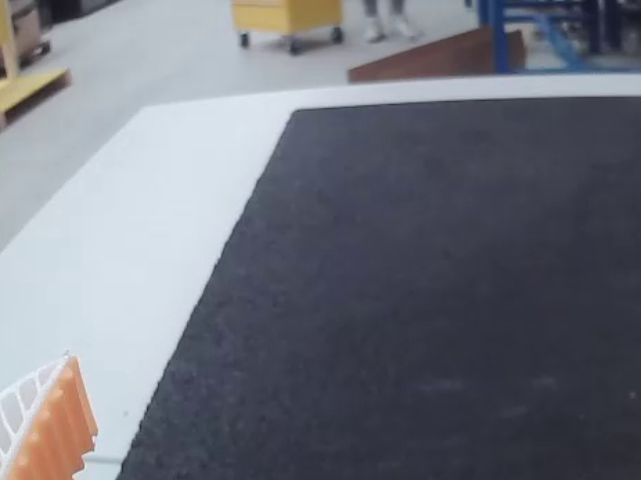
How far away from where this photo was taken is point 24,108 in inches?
171.15

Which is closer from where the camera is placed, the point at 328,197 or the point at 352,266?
the point at 352,266

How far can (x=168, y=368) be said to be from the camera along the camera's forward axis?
0.485 meters

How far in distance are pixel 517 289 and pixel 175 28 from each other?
590.7 cm

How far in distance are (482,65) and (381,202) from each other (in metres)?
2.550

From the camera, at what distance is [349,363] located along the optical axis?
0.468m

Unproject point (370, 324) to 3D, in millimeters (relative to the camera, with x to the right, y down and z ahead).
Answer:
(33, 56, 506)

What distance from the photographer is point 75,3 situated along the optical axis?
639.2cm

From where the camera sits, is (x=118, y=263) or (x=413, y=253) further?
(x=118, y=263)

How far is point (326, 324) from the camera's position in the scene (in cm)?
51.3

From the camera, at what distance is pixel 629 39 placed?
3980 mm

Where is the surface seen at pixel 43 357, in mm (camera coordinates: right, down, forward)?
(-214, 89, 542)

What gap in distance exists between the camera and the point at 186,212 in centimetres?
74.5

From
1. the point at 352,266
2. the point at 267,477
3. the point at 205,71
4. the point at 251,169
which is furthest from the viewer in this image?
the point at 205,71

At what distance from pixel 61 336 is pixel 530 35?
3870 millimetres

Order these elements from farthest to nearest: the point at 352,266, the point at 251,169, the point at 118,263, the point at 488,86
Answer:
1. the point at 488,86
2. the point at 251,169
3. the point at 118,263
4. the point at 352,266

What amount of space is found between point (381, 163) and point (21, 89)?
4030 millimetres

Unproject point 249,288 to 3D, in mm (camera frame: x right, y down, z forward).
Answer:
(-53, 36, 572)

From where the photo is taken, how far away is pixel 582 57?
3797mm

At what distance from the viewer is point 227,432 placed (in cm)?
42.1

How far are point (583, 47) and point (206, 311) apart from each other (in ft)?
12.954

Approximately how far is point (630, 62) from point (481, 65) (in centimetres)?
106.7

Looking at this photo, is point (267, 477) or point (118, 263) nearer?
point (267, 477)
